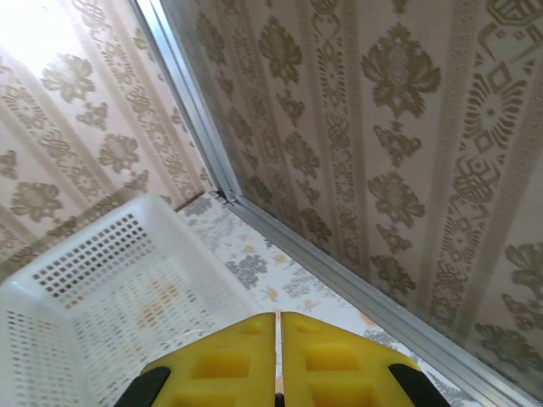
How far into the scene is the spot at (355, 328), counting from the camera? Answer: 413 millimetres
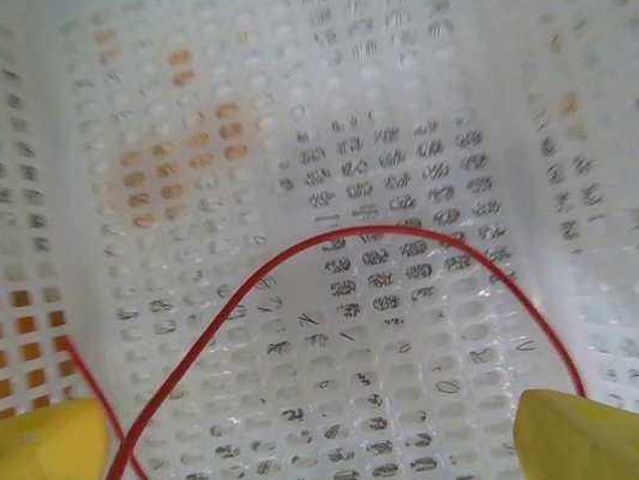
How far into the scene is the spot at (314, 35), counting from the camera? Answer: 199 millimetres
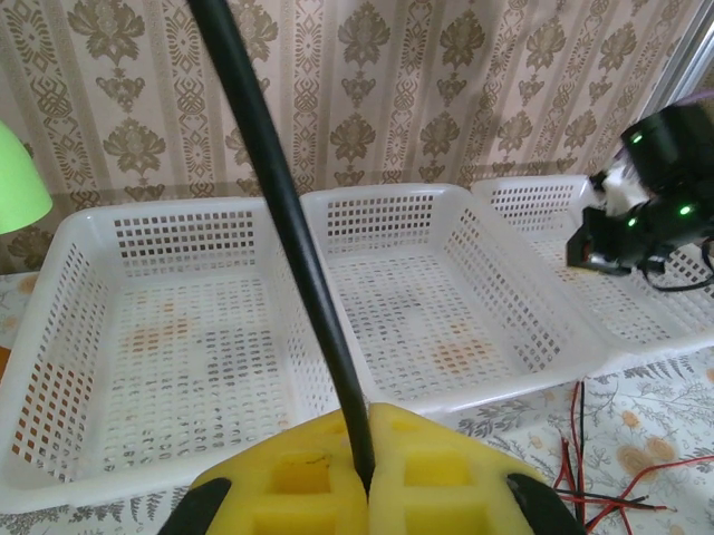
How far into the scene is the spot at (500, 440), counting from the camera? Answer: 460 millimetres
